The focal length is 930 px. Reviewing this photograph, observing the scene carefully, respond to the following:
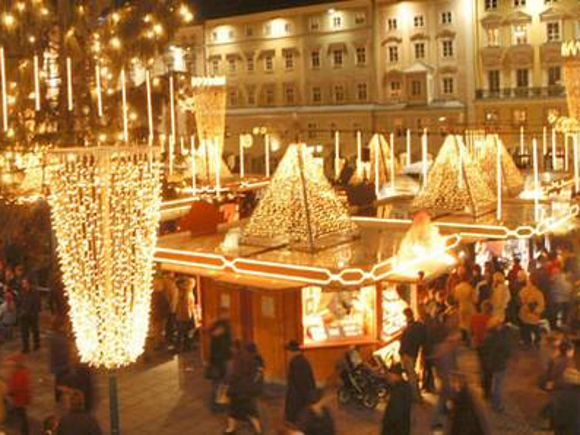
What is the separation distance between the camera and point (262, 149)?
62.9 meters

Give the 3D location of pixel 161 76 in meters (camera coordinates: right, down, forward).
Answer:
(-2.67, -2.93, 19.14)

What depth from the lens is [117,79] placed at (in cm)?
1855

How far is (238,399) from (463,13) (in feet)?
157

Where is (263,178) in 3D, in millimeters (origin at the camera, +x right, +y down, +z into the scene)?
(-899, -1320, 31585)

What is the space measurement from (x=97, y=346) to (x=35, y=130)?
26.8 ft

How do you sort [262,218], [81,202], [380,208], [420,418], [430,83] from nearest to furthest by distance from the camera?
[81,202], [420,418], [262,218], [380,208], [430,83]

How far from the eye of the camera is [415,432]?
1185 centimetres

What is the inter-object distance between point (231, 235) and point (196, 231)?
5.85 ft

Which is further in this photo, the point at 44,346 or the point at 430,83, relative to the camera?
the point at 430,83

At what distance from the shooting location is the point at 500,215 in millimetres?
18826

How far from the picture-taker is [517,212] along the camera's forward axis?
774 inches

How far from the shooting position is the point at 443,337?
40.5ft

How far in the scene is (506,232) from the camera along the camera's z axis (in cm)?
1709

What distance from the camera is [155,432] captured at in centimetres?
1211

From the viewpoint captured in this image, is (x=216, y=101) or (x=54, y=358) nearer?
(x=54, y=358)

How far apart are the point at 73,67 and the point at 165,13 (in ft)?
6.98

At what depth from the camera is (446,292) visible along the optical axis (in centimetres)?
1720

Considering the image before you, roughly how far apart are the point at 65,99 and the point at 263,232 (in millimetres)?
5249

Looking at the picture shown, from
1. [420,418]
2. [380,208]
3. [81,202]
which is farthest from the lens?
[380,208]

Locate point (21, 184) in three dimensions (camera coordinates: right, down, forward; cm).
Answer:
(-528, -65, 1799)

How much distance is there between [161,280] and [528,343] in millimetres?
6343

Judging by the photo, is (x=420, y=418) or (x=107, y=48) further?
(x=107, y=48)
